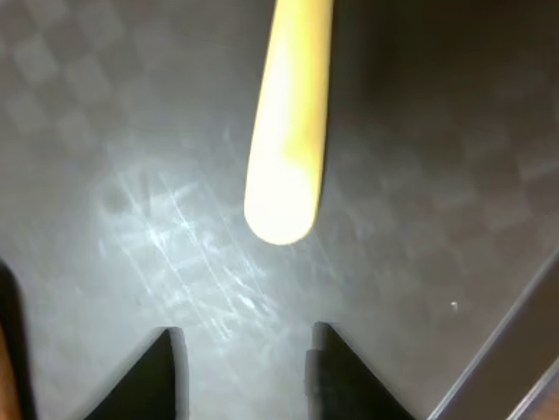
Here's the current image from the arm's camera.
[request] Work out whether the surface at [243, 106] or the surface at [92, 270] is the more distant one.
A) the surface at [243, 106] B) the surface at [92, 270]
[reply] B
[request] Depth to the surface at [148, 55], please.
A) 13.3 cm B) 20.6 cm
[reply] A
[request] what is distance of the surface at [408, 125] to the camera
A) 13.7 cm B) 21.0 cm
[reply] A
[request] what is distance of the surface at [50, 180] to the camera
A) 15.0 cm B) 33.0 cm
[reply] A
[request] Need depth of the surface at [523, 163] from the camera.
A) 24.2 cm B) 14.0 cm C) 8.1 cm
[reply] B
